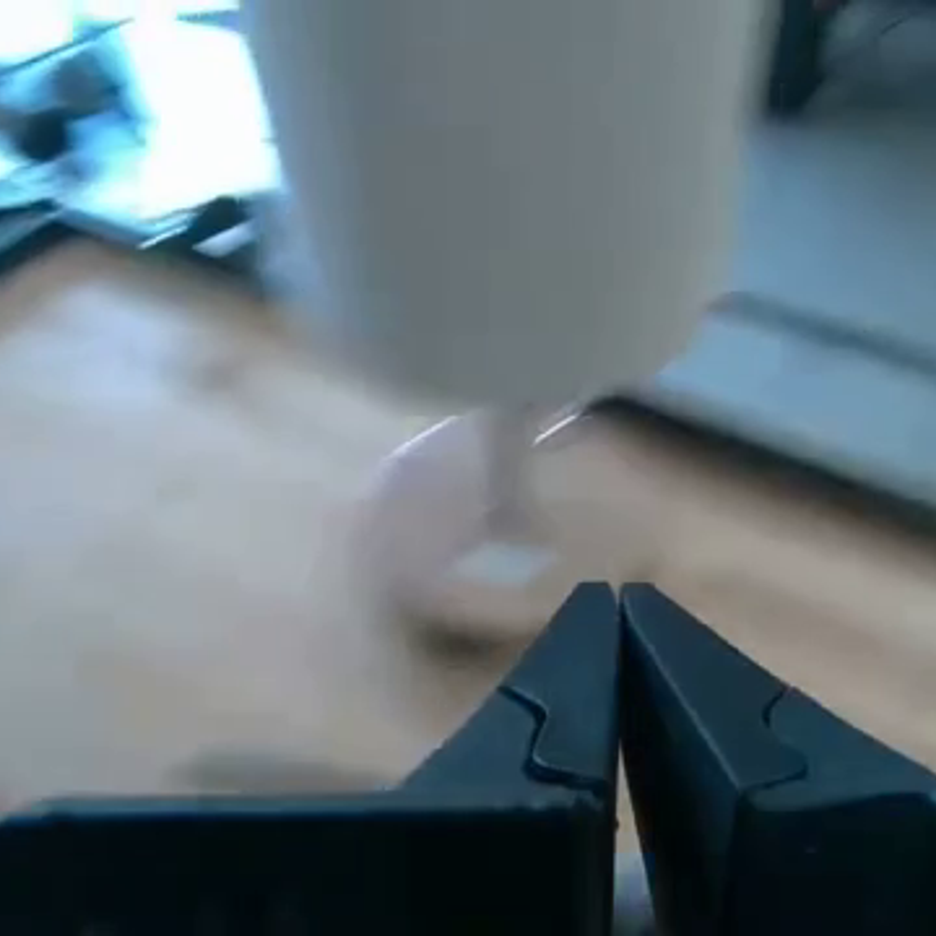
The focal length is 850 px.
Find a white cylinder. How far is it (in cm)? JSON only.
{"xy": [510, 128], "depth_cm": 20.1}
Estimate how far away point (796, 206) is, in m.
2.435
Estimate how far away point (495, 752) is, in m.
0.063
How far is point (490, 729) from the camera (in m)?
0.067
